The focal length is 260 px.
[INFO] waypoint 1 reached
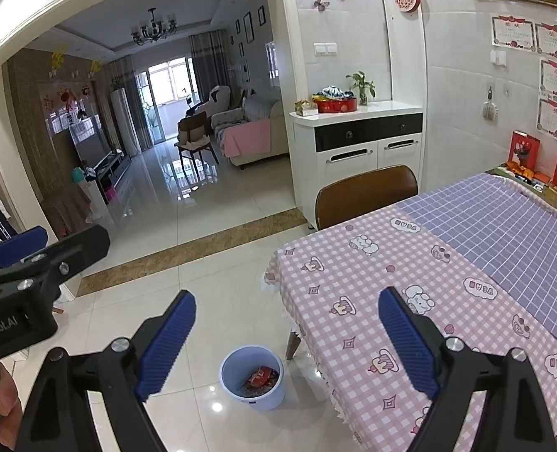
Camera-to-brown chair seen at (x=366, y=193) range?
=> Around 0.82 m
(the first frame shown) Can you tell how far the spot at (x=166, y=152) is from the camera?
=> Around 4.69 m
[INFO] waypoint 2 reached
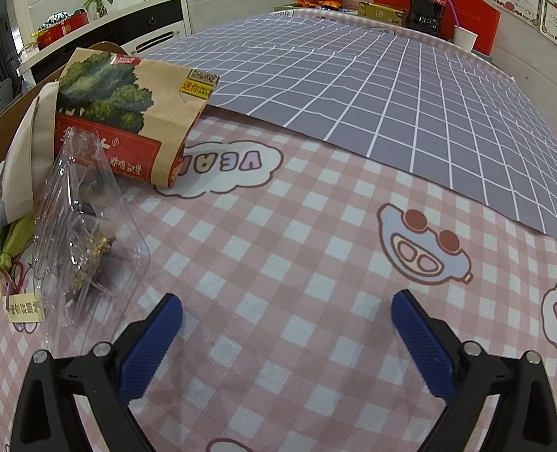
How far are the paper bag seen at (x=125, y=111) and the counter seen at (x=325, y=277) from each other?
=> Around 0.17 m
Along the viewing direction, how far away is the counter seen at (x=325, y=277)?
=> Around 0.12 m
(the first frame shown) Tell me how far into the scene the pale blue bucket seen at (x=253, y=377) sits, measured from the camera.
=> Around 0.97 m
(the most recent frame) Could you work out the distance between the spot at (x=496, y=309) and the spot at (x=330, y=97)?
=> Around 0.23 m
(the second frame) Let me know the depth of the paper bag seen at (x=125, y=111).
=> Around 0.14 m
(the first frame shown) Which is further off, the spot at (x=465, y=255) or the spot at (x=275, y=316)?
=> The spot at (x=275, y=316)
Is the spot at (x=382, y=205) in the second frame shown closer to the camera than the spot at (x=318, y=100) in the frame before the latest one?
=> Yes
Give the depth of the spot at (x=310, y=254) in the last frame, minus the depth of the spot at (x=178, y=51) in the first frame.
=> -4.58 m
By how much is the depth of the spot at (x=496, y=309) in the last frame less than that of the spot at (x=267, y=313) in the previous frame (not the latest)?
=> 1.26 m
